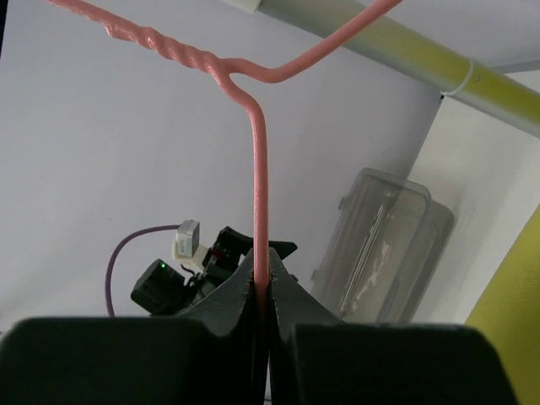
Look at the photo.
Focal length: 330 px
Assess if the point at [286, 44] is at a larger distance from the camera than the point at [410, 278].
Yes.
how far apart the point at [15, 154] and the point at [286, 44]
25.9 inches.
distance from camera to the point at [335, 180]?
33.2 inches.
